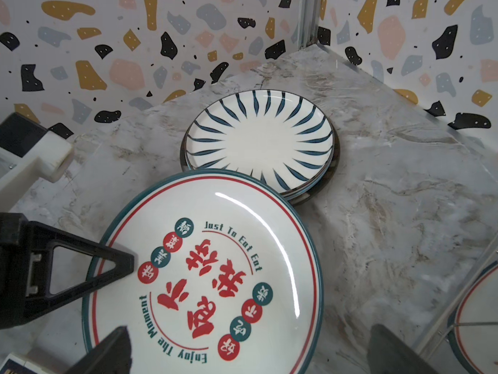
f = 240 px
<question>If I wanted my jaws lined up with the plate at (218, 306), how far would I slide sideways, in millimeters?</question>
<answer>left 27</answer>
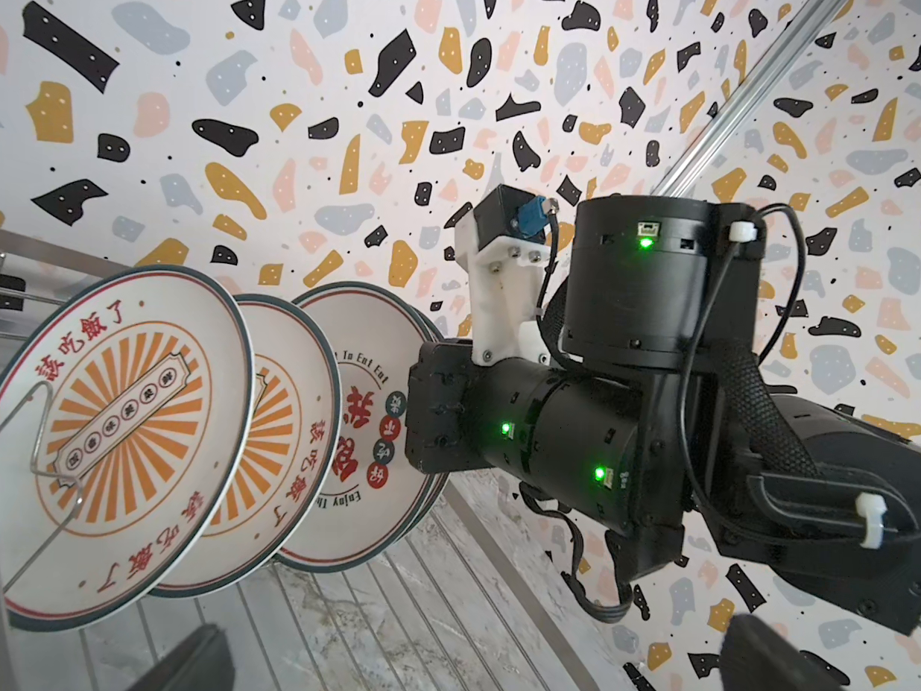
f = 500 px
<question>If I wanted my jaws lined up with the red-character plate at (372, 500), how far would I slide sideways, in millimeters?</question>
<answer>left 71</answer>
